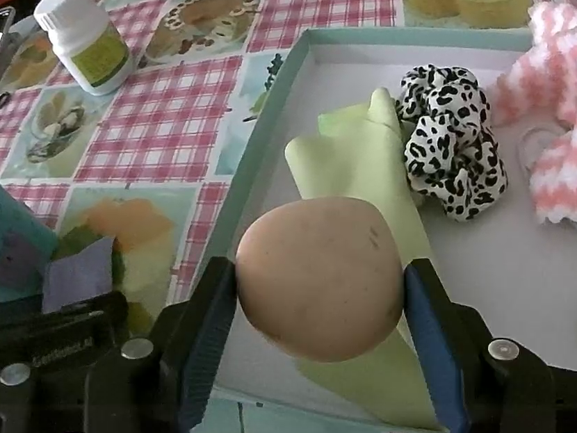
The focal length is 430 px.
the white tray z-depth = 18.1 cm
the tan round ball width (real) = 4.5 cm
